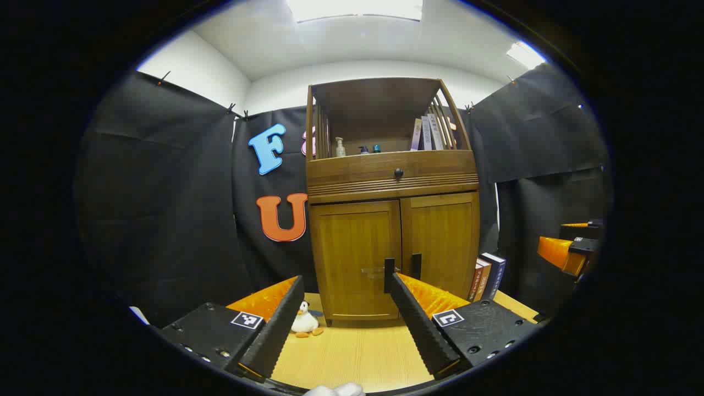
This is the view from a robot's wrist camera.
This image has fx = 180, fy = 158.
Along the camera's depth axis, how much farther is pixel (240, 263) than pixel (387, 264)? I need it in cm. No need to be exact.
32 cm.
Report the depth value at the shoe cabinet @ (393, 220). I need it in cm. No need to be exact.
49 cm.
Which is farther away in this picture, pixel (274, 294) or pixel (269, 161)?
Pixel (269, 161).
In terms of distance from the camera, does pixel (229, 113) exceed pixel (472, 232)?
Yes.
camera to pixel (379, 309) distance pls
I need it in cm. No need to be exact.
51 cm.
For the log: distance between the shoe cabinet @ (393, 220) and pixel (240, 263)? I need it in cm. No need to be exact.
87 cm.
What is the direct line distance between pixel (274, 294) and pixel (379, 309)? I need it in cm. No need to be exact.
56 cm.
